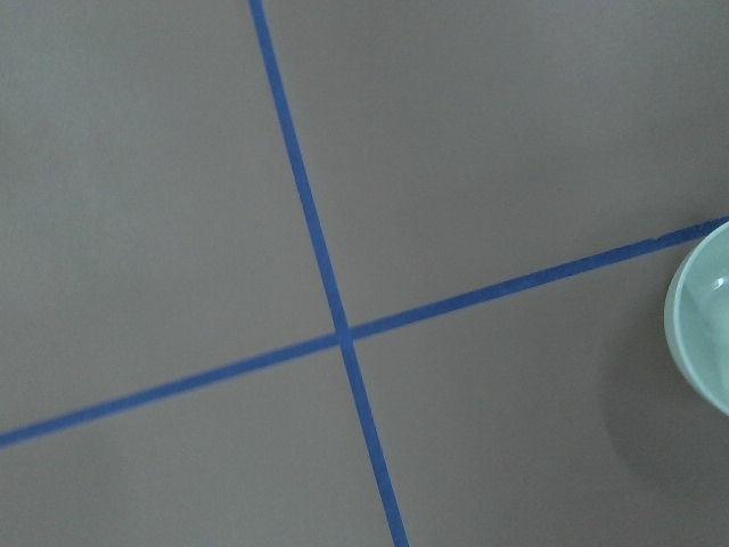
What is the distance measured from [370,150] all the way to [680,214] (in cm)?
23.0

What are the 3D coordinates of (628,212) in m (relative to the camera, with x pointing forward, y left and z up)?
(0.385, -0.191, 0.047)

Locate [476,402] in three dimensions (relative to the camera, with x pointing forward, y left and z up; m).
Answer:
(0.380, -0.080, -0.091)

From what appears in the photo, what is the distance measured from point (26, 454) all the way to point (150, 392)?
109mm

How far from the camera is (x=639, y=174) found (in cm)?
38.6

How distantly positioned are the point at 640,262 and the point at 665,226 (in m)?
0.032

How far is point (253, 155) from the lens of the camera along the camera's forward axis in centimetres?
41.3

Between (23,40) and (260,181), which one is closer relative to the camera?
(260,181)

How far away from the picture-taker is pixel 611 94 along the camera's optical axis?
39.4 cm

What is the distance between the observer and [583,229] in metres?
0.386

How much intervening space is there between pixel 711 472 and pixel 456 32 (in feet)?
1.204

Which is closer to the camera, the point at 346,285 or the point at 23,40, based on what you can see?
the point at 346,285

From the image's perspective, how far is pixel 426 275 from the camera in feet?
1.289

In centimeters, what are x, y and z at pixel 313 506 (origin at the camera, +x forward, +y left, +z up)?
(38.3, 3.7, -16.6)

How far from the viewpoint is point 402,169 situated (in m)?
0.402

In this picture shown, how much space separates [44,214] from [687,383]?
50.1 centimetres

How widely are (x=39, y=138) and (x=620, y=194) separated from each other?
0.457 m

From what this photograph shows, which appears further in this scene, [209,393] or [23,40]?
[23,40]

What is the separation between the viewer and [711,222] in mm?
379

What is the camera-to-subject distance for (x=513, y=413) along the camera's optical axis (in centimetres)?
37.8

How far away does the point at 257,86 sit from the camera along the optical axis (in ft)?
1.374
